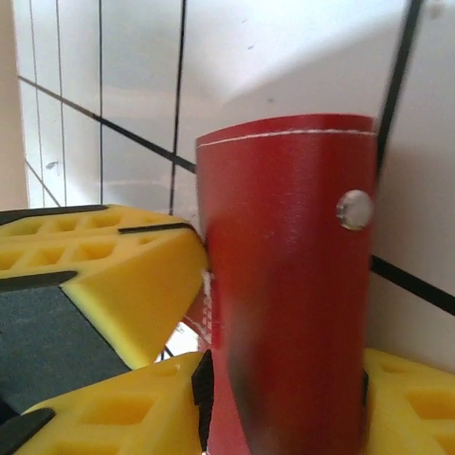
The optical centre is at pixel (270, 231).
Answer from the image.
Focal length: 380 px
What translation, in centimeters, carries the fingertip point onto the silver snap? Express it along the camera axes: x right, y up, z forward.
(1.3, 3.8, -2.5)
